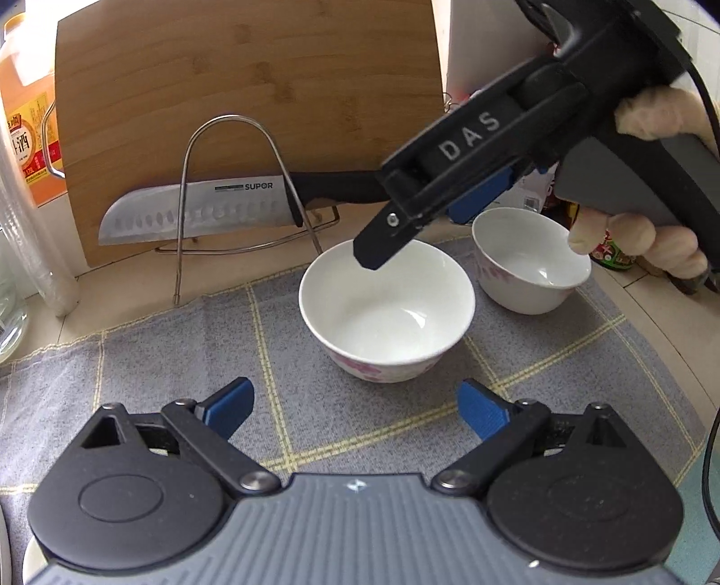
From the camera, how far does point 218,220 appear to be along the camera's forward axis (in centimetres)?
25.6

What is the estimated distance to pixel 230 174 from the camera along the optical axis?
243 millimetres

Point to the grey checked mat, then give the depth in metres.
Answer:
(179, 360), 0.234 metres

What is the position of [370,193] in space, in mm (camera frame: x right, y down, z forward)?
(11, -91, 271)

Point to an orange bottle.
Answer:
(27, 121)

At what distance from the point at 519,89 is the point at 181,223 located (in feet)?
0.837

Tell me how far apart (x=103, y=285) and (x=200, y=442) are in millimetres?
336

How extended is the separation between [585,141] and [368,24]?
0.749 feet

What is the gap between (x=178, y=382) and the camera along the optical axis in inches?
8.67

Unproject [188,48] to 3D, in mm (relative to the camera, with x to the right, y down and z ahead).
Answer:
(-136, -205, 187)

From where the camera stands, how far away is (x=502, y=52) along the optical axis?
0.306 metres

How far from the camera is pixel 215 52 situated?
19.7 centimetres

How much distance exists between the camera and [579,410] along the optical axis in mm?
198

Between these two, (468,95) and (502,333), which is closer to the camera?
(502,333)

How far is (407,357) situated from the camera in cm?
23.5

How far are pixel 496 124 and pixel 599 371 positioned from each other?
23.5 centimetres

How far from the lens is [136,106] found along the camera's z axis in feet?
0.635

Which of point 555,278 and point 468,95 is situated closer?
point 555,278

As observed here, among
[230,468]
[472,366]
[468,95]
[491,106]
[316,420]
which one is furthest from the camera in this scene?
[468,95]
